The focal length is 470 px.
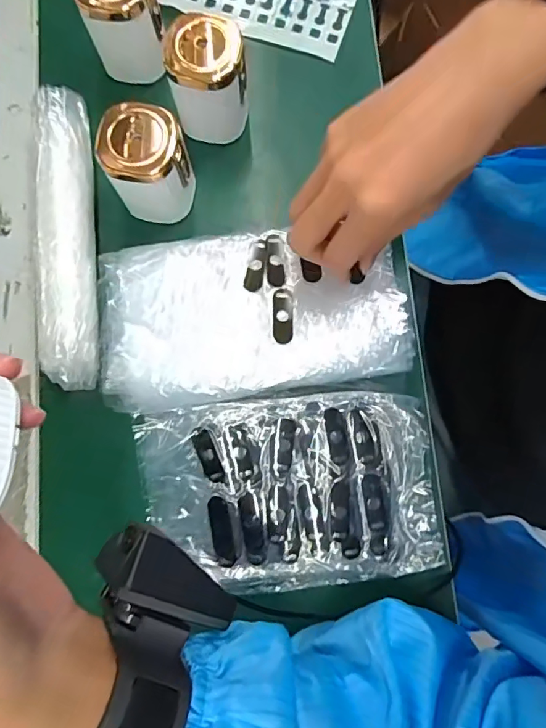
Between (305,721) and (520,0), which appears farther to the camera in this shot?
(520,0)

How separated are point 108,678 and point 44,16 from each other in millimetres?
520

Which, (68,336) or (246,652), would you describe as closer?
(246,652)

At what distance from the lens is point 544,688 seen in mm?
253

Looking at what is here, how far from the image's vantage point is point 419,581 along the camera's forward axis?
1.112ft

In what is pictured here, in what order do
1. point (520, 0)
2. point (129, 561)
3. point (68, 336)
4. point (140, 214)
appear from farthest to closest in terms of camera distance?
point (140, 214) → point (68, 336) → point (520, 0) → point (129, 561)

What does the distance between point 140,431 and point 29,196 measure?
22.4 cm

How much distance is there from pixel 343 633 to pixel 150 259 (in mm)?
283

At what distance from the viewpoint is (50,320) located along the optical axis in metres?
0.335

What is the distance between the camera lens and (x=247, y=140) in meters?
0.395

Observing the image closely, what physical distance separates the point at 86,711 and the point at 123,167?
0.297 metres

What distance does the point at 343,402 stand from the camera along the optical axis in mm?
343

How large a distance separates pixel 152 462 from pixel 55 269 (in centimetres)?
15.6

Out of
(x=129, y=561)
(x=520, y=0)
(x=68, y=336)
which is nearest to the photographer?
(x=129, y=561)

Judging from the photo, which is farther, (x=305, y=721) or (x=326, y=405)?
(x=326, y=405)

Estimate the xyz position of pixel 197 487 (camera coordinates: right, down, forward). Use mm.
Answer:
(-54, 88, 336)

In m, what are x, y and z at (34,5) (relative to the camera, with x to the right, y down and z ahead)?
(-0.218, -0.328, 0.427)

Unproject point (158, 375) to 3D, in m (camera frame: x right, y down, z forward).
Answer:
(-0.081, 0.008, 0.333)

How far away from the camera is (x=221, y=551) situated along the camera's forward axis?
0.332 meters

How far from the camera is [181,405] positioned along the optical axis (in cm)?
33.4

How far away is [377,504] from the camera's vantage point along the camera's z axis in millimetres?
338

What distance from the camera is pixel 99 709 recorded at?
0.568 ft

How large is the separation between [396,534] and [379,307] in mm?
166
